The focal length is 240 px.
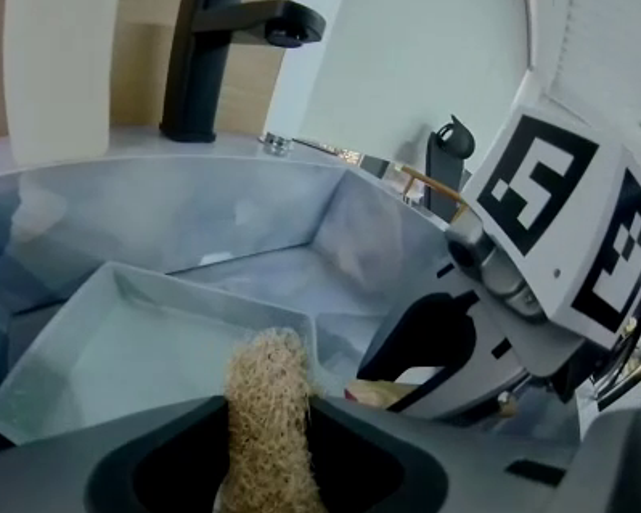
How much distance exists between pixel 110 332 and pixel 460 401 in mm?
248

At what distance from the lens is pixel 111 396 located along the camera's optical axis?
0.364 feet

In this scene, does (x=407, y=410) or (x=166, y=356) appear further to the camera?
(x=166, y=356)

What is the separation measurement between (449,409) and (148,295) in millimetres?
242

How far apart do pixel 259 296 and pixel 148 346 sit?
130mm

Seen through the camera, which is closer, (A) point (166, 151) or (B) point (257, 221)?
(A) point (166, 151)

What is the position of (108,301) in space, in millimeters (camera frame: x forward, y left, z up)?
(158, 184, -37)

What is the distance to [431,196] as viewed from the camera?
1.166m

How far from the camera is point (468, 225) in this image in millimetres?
125

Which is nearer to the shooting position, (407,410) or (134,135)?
(407,410)

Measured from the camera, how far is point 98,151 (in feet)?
0.381

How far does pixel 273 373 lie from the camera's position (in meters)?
0.090

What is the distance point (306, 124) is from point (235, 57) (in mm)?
489

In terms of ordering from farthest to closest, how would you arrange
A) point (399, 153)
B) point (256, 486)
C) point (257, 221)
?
point (399, 153) > point (257, 221) > point (256, 486)

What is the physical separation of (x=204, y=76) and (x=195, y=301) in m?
0.206

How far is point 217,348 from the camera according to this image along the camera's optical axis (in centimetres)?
18.5

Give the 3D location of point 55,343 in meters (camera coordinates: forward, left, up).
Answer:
(0.096, 0.178, -0.057)

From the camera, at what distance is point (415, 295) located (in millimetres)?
179

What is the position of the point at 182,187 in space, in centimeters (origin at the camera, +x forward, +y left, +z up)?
(18.2, 11.5, 6.2)

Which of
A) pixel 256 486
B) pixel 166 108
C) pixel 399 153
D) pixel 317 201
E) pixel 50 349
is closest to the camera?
pixel 256 486

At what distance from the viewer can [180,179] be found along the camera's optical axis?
17.6 centimetres

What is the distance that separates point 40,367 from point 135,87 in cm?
29.1

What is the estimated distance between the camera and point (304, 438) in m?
0.078
